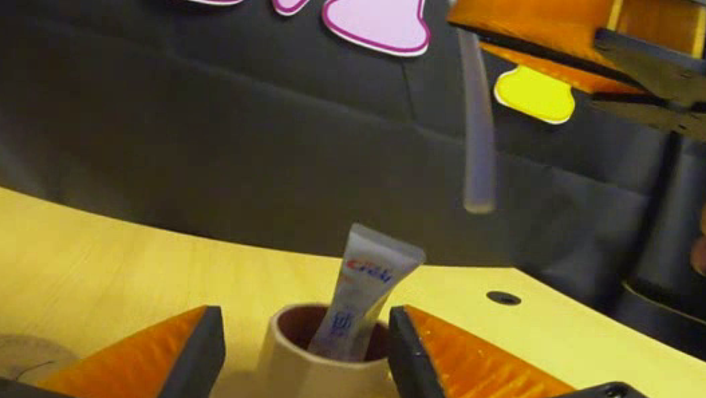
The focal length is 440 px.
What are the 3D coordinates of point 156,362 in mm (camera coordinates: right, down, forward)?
(-55, 57, 108)

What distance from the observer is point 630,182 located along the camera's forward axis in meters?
0.763

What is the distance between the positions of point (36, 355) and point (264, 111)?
400 millimetres

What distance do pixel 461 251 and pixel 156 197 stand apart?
49.0 cm

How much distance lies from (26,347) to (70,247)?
0.694ft

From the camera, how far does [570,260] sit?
2.670 ft

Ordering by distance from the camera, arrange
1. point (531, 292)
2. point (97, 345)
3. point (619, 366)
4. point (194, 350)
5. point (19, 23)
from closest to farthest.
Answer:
point (194, 350), point (97, 345), point (19, 23), point (619, 366), point (531, 292)

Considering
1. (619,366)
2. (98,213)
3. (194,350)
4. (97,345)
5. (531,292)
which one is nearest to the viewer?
(194,350)

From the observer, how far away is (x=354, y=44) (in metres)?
0.497

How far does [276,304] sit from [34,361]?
275 mm

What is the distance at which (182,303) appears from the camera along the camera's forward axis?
0.407m

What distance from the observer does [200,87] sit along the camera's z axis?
0.472 metres

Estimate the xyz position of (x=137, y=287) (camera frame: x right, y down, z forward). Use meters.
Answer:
(-0.220, 0.114, 0.402)

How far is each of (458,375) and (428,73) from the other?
502 millimetres

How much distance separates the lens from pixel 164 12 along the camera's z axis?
1.351 feet

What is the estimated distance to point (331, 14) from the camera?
18.34 inches

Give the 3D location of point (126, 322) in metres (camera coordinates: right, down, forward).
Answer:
(-0.197, 0.136, 0.335)

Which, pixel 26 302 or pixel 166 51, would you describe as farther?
pixel 166 51

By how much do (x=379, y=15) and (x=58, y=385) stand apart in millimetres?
524

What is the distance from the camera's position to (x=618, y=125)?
26.91 inches

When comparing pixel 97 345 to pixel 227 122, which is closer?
pixel 97 345

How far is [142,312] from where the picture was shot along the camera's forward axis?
361mm
